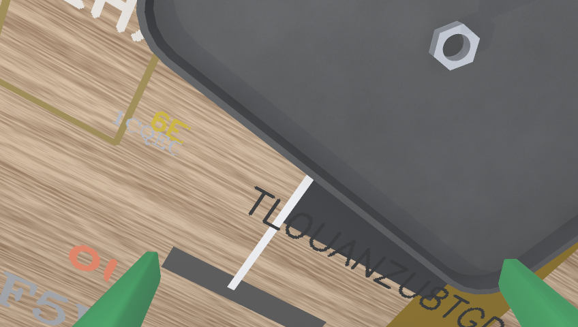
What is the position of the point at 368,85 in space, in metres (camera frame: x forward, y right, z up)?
(0.231, 0.042, 0.041)

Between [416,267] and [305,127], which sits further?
[416,267]

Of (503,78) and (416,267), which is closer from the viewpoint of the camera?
(503,78)

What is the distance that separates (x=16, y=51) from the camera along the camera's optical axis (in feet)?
0.77

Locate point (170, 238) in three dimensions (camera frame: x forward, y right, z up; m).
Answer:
(0.283, -0.076, -0.048)

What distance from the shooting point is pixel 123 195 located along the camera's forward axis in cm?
27.1

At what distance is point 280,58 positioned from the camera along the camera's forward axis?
0.744 feet

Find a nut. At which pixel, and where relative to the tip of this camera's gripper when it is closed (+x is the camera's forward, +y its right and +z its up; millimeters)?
(465, 50), offset (87, 75, 86)

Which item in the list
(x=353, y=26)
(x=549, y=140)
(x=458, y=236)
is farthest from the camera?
(x=458, y=236)

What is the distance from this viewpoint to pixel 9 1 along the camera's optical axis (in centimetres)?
22.4

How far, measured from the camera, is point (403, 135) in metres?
0.24

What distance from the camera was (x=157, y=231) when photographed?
28.1 centimetres

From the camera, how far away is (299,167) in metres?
0.24

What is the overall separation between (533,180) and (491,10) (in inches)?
3.96

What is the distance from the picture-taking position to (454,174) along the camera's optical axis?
25.1cm

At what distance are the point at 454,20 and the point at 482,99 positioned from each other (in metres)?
0.04

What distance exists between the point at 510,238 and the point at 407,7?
0.504 feet

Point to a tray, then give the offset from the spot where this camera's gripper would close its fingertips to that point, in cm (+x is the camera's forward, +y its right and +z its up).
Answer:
(404, 114), offset (10.9, 5.0, 5.7)

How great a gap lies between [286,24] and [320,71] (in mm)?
29
